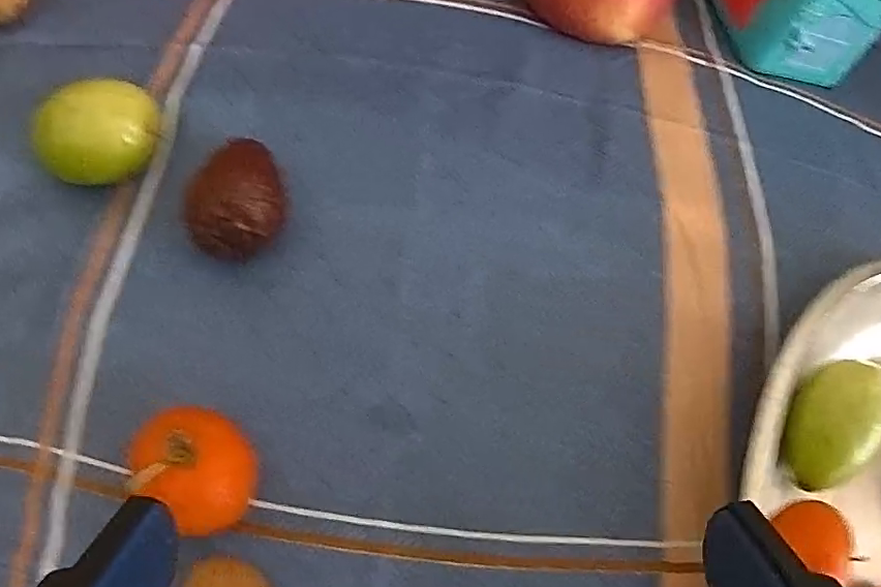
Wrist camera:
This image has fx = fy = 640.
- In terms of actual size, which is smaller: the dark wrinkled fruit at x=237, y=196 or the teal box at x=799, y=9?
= dark wrinkled fruit
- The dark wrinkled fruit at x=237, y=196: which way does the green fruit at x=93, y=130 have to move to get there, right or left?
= right
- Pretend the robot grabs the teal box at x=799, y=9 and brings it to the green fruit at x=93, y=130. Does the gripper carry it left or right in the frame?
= left
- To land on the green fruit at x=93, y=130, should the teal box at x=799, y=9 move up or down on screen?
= down
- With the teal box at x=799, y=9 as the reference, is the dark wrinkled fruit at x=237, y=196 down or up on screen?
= down
